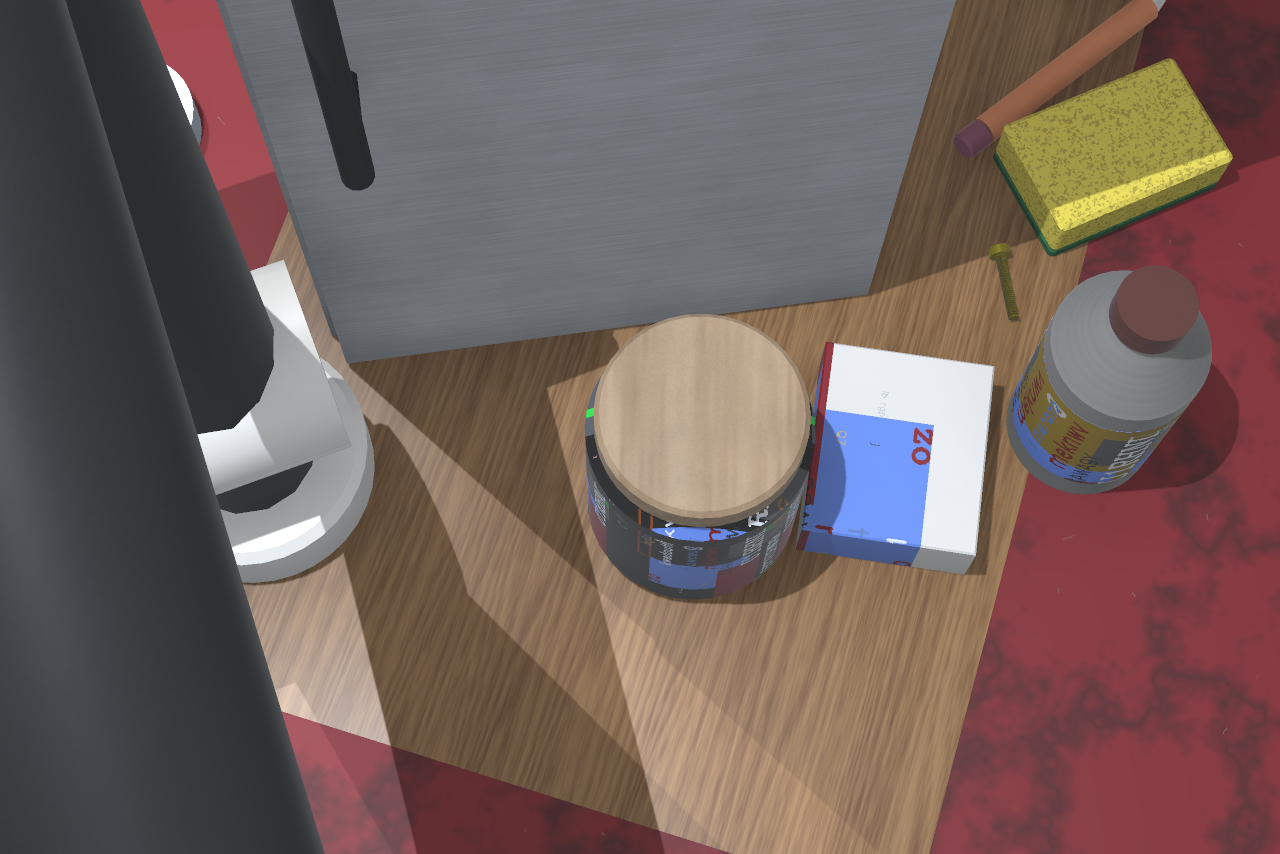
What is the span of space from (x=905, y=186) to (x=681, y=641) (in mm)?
230

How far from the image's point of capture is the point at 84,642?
324mm

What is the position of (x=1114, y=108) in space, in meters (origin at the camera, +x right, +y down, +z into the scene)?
(0.207, -0.139, 0.888)

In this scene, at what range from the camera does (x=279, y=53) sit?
62.8 cm

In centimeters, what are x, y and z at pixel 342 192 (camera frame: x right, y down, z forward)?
(-10.5, -8.3, 72.2)

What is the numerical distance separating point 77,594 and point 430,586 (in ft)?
1.707

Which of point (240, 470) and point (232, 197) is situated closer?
point (240, 470)

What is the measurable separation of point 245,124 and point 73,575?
2.021 feet

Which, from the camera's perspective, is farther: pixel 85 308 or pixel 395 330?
pixel 395 330

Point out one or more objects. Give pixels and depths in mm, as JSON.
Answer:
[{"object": "bottle", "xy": [1109, 379], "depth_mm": 765}, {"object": "box", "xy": [897, 458], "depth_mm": 832}]

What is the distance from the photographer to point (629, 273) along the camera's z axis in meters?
0.826

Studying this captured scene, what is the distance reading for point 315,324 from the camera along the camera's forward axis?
0.881 metres

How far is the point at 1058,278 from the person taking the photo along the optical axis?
0.893m

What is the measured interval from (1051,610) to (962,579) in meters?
0.039

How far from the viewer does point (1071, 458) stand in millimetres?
824

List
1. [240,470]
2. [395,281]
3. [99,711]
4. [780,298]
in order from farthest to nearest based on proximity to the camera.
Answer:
[780,298] > [395,281] > [240,470] > [99,711]

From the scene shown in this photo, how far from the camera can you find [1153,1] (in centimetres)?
92.6

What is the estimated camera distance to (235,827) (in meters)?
0.333
